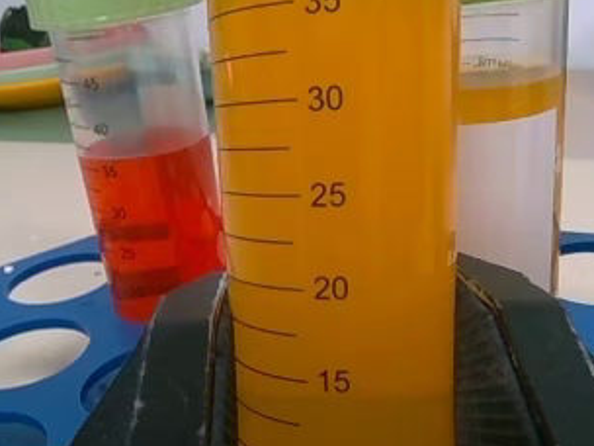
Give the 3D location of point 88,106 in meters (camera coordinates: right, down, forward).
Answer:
(-0.043, -0.024, 0.157)

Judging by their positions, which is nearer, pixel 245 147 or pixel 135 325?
pixel 245 147

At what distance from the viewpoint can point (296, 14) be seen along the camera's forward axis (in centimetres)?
7.3

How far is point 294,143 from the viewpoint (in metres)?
0.076

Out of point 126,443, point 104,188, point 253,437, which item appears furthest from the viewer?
point 104,188

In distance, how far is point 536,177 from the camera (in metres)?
0.128

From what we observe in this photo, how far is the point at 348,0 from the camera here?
0.238 feet

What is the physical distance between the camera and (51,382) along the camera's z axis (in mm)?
148

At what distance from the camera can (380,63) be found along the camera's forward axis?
7.4cm

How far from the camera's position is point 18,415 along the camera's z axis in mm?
139

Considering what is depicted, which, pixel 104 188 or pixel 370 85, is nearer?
pixel 370 85

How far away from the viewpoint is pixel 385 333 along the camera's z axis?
79 mm

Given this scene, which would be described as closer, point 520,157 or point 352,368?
point 352,368

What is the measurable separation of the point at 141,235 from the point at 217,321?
8.9 cm

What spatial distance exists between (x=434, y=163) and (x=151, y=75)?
0.298 ft

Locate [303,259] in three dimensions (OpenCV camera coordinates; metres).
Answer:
(0.001, 0.004, 0.078)

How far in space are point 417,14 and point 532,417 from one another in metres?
0.038

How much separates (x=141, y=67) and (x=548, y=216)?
8.2 cm

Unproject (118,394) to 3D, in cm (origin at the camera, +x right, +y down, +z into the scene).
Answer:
(-1.6, 1.5, 6.8)

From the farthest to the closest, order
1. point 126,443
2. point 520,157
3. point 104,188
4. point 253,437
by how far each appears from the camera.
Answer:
point 104,188
point 520,157
point 253,437
point 126,443

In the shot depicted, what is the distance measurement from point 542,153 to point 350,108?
6.4 centimetres

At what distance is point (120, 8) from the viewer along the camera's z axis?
0.480 feet
